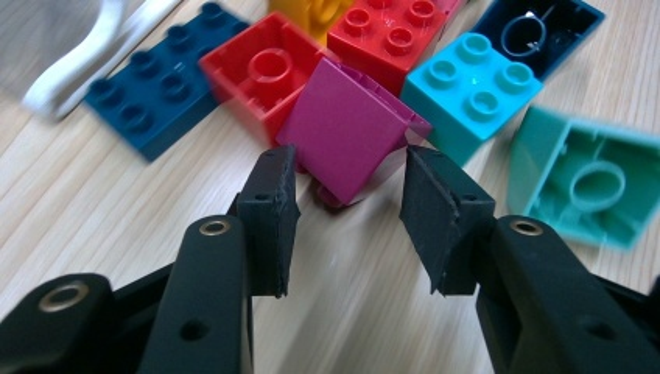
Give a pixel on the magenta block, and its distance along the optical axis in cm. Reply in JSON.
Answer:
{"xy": [351, 133], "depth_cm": 9.3}

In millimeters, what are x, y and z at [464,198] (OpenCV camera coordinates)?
(27, 2, 68)

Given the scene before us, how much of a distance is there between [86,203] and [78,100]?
42 millimetres

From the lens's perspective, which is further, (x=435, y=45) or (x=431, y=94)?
(x=435, y=45)

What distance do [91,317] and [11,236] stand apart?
8.7 cm

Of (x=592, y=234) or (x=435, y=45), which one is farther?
(x=435, y=45)

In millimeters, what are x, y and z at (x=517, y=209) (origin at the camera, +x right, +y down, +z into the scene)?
(58, 7, 103)

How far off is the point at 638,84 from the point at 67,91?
21.8 cm

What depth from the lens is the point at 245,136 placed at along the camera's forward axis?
0.399 feet

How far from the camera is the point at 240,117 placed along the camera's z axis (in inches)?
4.57

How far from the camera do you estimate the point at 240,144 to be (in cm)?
12.0

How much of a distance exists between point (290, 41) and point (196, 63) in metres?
0.035

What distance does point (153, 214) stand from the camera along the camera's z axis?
0.109 m

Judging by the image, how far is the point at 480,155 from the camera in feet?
0.396

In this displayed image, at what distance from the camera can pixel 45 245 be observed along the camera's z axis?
10.5cm

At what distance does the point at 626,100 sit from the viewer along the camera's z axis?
131mm

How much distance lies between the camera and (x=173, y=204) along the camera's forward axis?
11.1 cm

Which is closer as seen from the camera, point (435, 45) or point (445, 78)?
point (445, 78)
